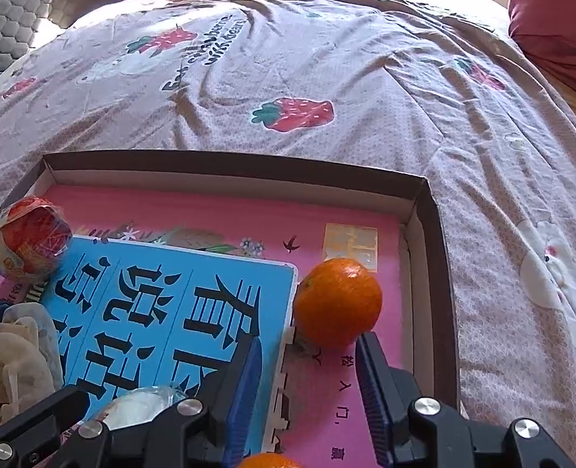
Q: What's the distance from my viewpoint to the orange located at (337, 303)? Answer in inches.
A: It's about 5.2 inches away.
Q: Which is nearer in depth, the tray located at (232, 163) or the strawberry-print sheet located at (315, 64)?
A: Going with the tray.
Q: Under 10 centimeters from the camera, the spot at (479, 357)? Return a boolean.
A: False
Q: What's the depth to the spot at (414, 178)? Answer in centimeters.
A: It's 19.4 centimeters away.
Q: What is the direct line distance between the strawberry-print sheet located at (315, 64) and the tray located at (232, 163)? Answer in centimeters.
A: Around 21.5 centimeters, point to point.
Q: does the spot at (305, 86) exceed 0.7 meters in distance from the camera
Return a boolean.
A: False
